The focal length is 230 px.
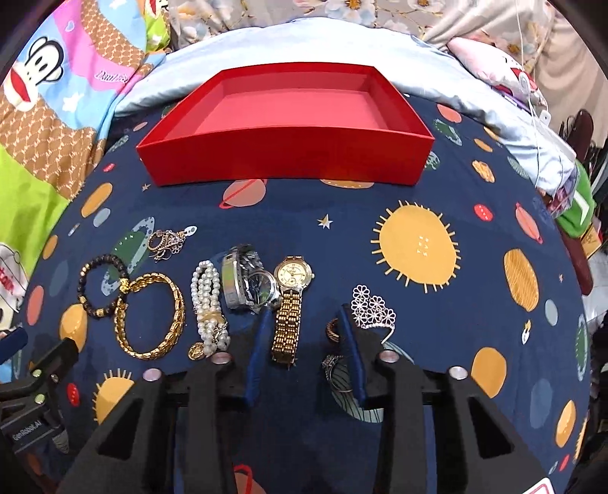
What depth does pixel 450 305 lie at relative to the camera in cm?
12.9

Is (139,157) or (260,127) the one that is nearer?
(260,127)

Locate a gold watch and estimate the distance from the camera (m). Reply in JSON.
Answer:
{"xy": [291, 304], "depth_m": 0.126}

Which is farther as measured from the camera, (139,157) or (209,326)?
(139,157)

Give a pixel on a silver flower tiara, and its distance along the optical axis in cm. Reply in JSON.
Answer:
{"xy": [374, 308], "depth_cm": 13.1}

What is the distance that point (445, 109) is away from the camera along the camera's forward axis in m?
0.282

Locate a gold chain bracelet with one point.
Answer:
(152,315)

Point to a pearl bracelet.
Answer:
(209, 304)

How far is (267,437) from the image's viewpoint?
9.4 centimetres

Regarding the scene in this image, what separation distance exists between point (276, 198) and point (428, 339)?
14.4 cm

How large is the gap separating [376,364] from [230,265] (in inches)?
3.56

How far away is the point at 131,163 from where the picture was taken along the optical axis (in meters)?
0.222

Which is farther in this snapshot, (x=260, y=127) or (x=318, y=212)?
(x=318, y=212)

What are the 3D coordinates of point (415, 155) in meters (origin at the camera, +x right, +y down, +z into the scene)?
(0.083, -0.075, 0.152)

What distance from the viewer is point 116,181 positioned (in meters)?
0.205

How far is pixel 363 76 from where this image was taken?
276 mm

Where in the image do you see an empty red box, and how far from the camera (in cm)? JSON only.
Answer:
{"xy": [285, 125], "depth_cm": 14.0}

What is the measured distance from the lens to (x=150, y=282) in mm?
139

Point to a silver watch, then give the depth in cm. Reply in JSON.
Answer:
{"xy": [243, 287], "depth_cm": 12.4}

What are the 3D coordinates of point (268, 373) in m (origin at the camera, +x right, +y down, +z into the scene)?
(-0.019, 0.062, 0.113)

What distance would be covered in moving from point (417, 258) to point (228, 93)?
36.6cm

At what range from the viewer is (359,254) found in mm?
149

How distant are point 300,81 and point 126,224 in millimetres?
310
